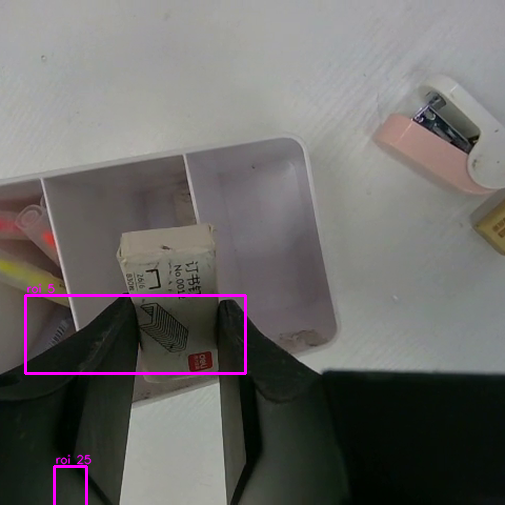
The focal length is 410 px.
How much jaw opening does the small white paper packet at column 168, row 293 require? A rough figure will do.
Something like 1 inch.
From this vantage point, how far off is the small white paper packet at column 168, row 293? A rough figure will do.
5 inches, roughly.
